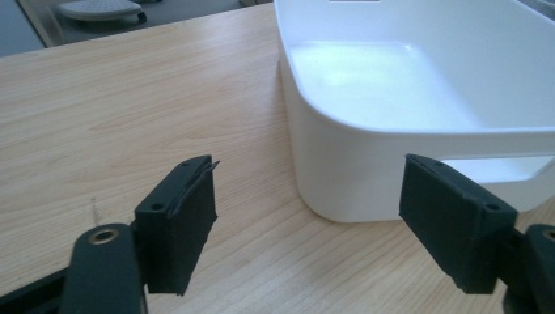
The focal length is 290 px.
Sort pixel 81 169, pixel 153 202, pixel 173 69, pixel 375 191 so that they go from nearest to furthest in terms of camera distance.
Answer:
pixel 153 202 → pixel 375 191 → pixel 81 169 → pixel 173 69

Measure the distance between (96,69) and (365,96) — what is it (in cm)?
29.9

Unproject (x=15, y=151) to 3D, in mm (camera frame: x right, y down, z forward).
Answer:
(-216, -5, 231)

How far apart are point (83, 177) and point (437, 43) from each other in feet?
1.26

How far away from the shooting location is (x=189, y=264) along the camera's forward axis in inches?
3.04

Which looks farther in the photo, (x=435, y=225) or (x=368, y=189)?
(x=368, y=189)

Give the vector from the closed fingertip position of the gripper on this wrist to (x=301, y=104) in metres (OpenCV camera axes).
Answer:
(0.001, -0.032, 0.021)

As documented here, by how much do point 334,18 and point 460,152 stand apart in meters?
0.28

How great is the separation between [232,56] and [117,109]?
0.14 m

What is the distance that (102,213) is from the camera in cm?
19.6

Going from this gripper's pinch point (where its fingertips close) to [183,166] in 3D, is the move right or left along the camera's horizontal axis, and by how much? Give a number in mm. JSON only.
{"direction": "left", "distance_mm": 40}

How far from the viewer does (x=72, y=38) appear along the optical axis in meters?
1.56

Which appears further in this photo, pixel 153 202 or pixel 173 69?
pixel 173 69

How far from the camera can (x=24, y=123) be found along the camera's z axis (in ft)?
0.83

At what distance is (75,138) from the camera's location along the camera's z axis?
0.24 m

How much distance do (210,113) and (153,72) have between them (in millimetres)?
101

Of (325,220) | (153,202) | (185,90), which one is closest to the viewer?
(153,202)

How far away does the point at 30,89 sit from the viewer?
28.8 centimetres

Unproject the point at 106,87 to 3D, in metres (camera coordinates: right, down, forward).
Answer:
(-0.179, -0.073, 0.295)

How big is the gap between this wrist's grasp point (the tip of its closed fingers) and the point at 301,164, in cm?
6.6

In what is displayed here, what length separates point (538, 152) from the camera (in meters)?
0.14

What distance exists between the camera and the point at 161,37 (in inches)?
14.67

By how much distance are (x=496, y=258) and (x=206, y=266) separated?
151 millimetres

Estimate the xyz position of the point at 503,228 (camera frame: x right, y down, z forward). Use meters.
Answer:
(0.053, 0.017, 0.066)

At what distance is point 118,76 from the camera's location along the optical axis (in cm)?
30.9

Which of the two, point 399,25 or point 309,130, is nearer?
point 309,130

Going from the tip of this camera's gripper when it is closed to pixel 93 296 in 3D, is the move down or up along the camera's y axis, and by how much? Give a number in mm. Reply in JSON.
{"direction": "down", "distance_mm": 17}
